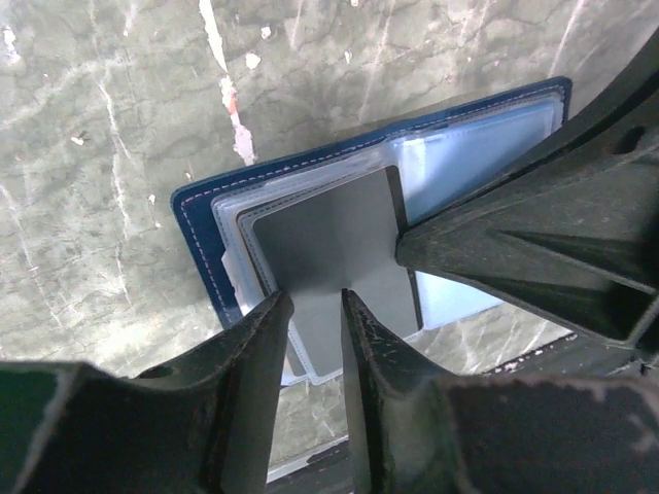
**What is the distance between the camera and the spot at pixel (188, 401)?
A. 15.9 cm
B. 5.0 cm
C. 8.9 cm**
B

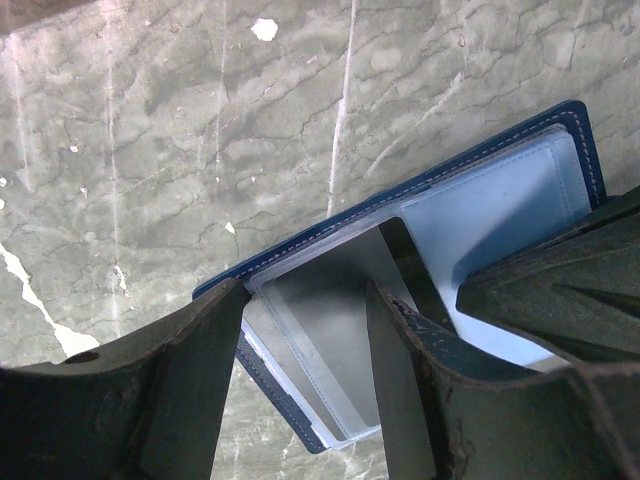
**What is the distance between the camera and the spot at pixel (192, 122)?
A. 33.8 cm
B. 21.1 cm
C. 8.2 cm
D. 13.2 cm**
D

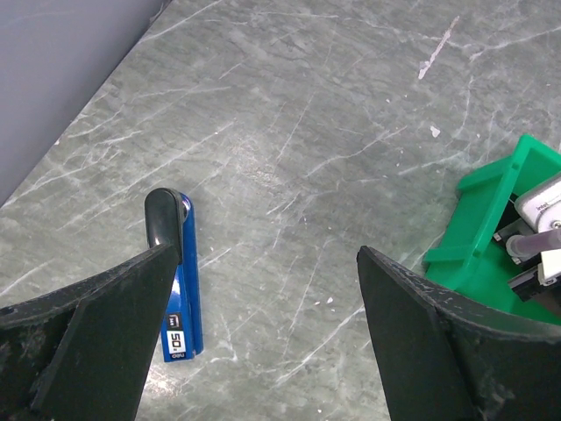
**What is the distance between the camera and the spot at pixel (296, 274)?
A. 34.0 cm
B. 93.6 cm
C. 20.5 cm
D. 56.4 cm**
A

